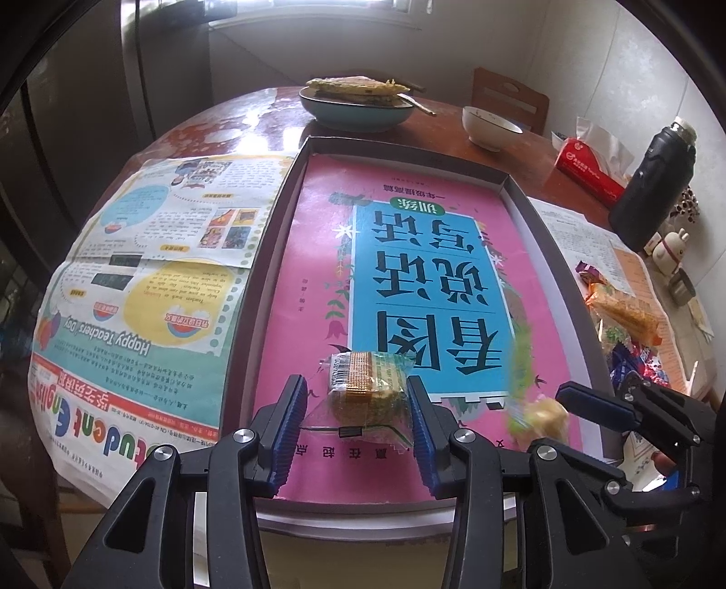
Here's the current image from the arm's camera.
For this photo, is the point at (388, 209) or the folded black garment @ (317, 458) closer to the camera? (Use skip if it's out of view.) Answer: skip
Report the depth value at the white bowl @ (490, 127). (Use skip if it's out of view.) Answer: 34.6 centimeters
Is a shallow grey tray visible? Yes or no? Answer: Yes
